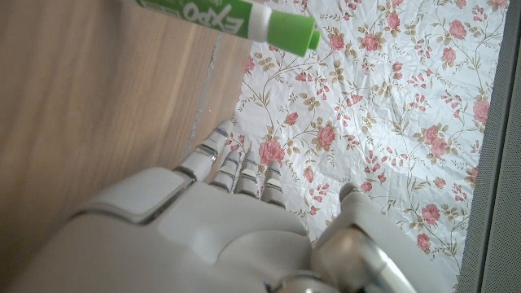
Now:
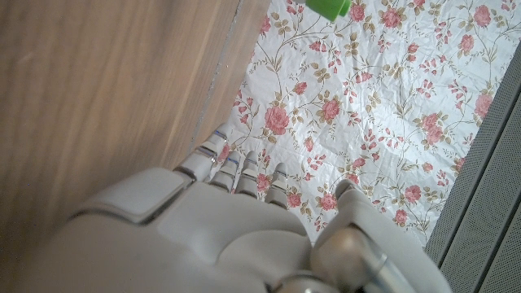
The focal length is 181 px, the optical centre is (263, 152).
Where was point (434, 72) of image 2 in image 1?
[423, 85]
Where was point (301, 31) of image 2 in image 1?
[285, 65]
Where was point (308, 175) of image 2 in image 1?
[313, 208]
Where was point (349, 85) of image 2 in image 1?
[341, 109]
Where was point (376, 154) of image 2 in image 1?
[382, 175]
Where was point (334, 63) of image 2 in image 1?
[323, 91]
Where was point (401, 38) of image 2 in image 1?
[384, 59]
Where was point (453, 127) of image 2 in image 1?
[457, 137]
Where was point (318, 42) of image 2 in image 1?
[303, 73]
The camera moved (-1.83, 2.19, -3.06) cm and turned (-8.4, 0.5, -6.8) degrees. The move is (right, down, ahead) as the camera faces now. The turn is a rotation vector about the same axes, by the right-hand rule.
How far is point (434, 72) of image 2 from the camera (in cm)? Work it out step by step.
Same point in image 1: (423, 85)
Lens distortion: small, but non-square pixels can throw off triangulation
Estimated depth ≈ 59.8 cm
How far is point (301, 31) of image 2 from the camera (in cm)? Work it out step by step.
Same point in image 1: (285, 65)
Lens distortion: small, but non-square pixels can throw off triangulation
Estimated depth ≈ 55.4 cm
